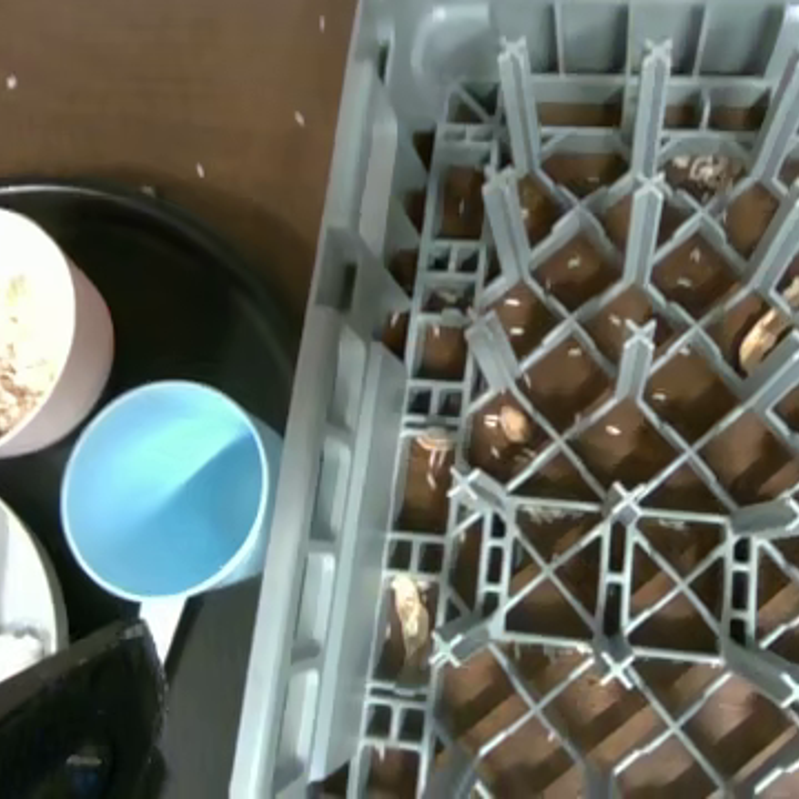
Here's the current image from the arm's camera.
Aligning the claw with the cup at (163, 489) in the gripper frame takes 14.5 centimeters left and 9.1 centimeters down.
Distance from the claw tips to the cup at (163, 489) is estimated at 25.5 centimeters.
